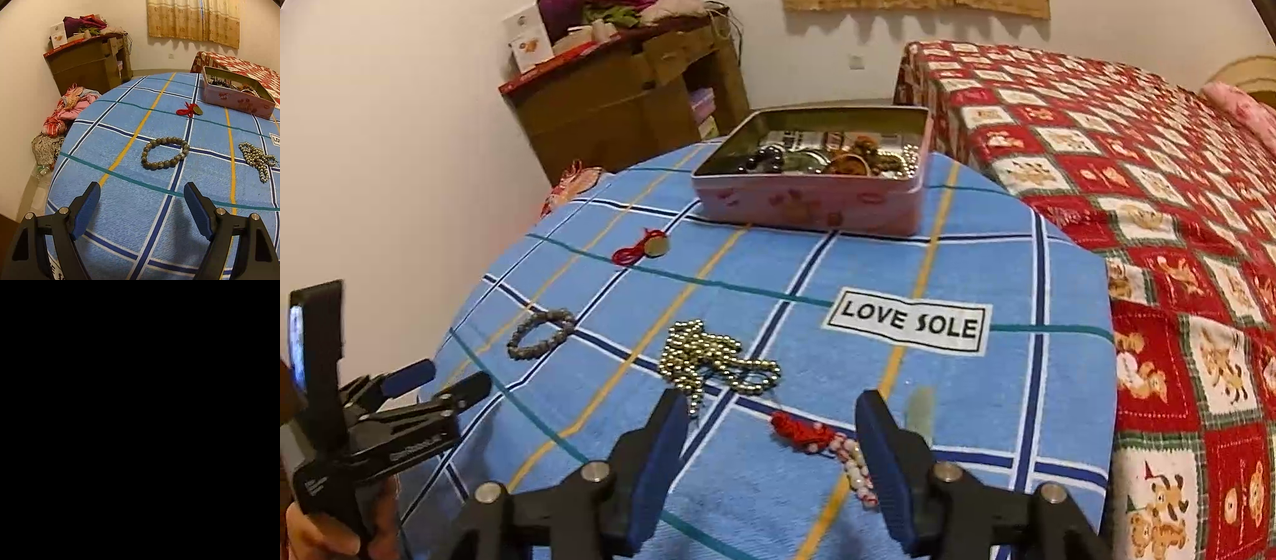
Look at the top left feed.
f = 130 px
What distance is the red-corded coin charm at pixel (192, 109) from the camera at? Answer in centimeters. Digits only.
24.8
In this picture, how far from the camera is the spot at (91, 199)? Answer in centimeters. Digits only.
9.1
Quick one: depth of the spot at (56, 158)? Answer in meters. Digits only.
0.893
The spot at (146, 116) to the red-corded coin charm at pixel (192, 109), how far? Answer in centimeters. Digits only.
9.4
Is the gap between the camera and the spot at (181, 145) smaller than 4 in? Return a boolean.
false
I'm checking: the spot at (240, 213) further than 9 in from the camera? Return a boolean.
false
